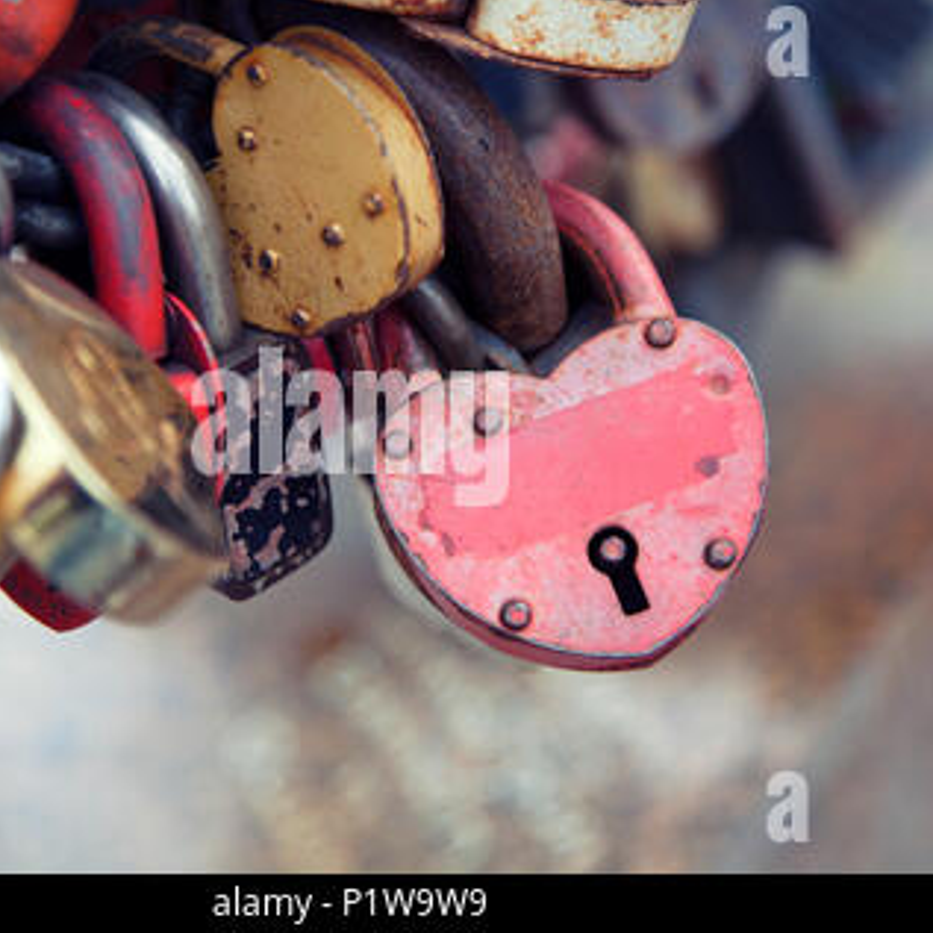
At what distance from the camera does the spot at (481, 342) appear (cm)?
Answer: The camera is 39.8 cm from the spot at (481, 342).
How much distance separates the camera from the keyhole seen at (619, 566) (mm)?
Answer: Roughly 383 mm from the viewpoint.
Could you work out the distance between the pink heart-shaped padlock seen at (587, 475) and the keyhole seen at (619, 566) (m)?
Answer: It's about 0.018 m.
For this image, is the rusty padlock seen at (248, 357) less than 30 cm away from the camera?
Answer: Nope
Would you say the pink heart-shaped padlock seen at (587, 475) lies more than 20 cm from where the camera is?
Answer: Yep
